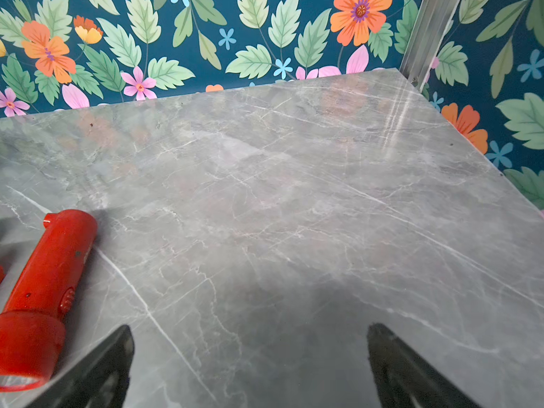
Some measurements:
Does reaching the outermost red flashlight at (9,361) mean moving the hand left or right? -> left
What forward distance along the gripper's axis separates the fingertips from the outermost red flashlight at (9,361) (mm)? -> 21
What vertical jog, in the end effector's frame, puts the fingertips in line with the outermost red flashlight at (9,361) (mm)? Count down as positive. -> +51
